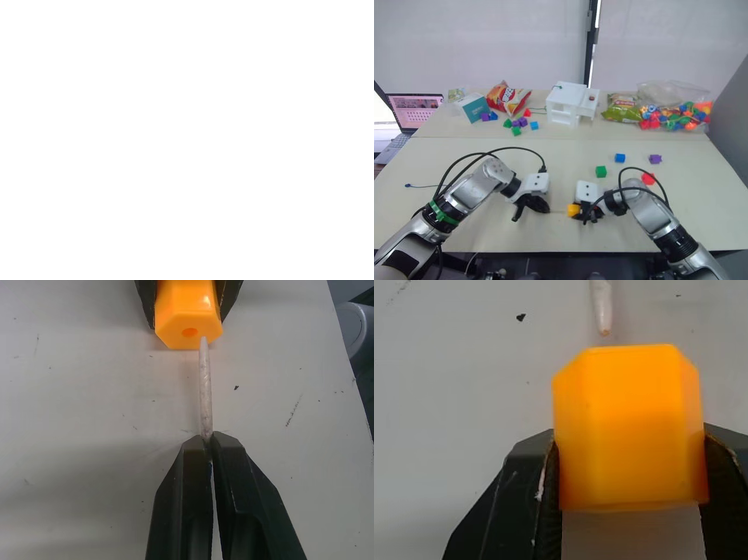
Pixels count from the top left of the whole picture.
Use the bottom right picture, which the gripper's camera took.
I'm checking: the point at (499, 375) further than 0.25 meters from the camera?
No.

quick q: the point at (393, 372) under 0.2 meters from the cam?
Yes.

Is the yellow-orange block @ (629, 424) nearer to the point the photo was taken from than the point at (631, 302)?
Yes.

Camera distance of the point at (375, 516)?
Around 0.101 meters.

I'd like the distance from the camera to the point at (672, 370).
Around 0.081 meters.

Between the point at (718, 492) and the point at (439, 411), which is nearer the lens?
The point at (718, 492).

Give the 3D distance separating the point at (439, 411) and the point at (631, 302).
Around 0.057 meters.

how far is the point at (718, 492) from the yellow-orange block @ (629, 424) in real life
Around 0.020 meters.

